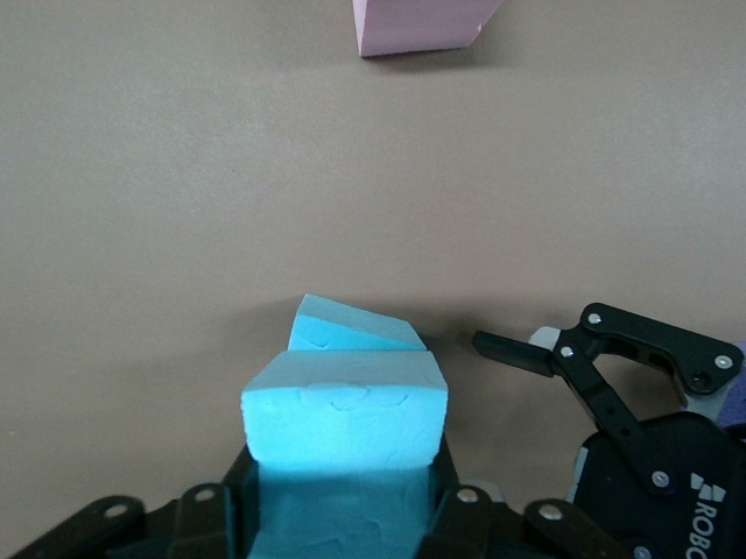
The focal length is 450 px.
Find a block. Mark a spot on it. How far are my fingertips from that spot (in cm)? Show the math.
Where the fingertips would meet: pixel (348, 455), depth ≈ 16.4 cm
Block: pixel (402, 26), depth ≈ 20.2 cm
Forward = object depth − fingertip depth = 20.2 − 16.4 = 3.8 cm
Right of the fingertips ≈ 2.2 cm
Down from the fingertips ≈ -17.9 cm
Distance = √(forward² + right² + down²) = √(3.8² + 2.2² + (-17.9)²) = 18.4 cm
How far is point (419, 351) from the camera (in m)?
0.187
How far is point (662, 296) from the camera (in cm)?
26.9
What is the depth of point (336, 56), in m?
0.233
